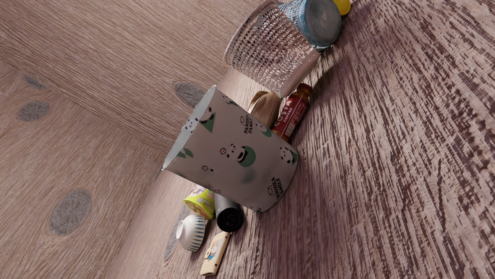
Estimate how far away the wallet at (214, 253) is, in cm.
92.8
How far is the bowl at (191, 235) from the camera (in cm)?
112.1
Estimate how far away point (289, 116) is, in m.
0.913
